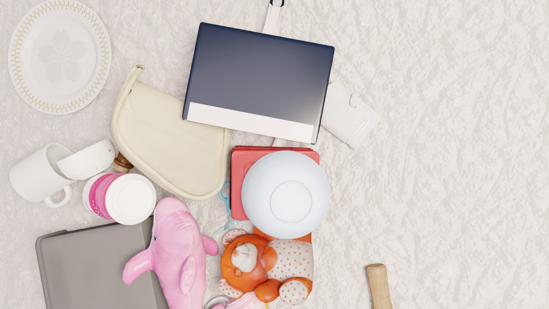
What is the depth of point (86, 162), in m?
0.744
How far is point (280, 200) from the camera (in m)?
0.592
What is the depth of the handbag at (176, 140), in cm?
72.6
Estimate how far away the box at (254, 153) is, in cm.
70.6
